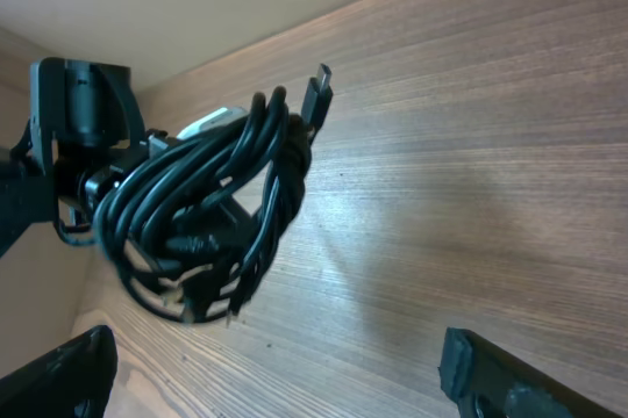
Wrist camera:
Is the gap between the fingertips and the plug @ (318,98) smaller than 0.09 m? Yes or no? Answer: No.
